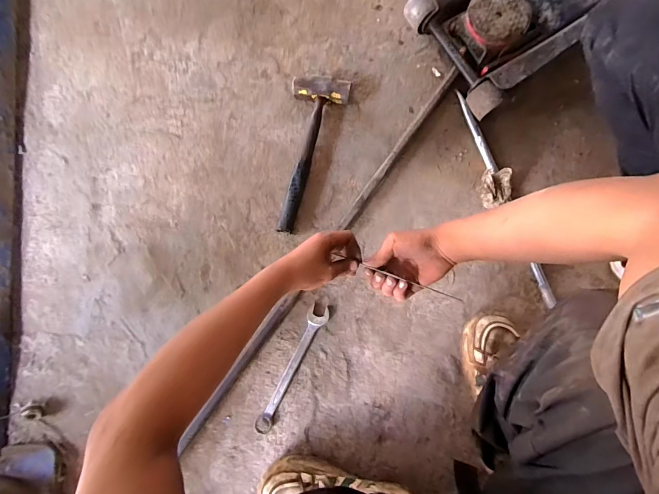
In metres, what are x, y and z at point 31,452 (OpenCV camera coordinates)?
(-0.551, 0.380, 0.635)

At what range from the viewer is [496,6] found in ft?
1.975

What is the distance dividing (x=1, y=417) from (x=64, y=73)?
0.698 m

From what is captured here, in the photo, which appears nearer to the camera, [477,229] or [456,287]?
[477,229]

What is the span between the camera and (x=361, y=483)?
554mm

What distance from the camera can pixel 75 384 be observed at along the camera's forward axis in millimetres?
659

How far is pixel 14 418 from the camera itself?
64.0 cm

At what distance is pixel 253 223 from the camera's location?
67.6cm

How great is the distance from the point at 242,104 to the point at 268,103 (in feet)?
0.177

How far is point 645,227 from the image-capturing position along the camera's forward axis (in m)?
0.238

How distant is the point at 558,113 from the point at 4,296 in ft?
3.729

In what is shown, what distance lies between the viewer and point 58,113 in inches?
28.88

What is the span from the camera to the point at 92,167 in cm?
70.5

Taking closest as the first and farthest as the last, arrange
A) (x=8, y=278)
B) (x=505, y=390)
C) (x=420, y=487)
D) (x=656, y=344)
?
(x=656, y=344) < (x=505, y=390) < (x=420, y=487) < (x=8, y=278)

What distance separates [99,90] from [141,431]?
2.450ft

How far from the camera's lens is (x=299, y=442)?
622 mm

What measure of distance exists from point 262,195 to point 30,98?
558 mm

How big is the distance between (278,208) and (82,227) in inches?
15.68

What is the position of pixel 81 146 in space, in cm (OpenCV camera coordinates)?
(-51.4, -20.8, 71.4)

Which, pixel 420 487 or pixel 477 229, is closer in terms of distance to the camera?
pixel 477 229

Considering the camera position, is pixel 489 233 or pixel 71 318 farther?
pixel 71 318

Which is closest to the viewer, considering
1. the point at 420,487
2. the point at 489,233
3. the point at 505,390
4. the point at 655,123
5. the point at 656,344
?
the point at 656,344

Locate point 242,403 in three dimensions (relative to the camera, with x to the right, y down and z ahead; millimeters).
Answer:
(-160, 288, 633)
